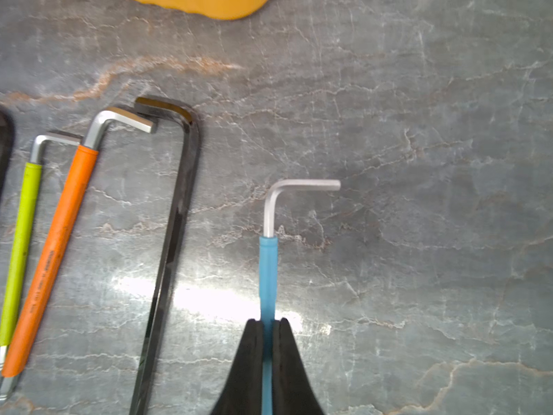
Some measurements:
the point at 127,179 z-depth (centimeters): 16.0
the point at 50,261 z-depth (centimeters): 14.8
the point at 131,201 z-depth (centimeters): 16.1
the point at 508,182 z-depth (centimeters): 18.5
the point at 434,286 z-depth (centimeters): 18.3
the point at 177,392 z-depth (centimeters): 16.8
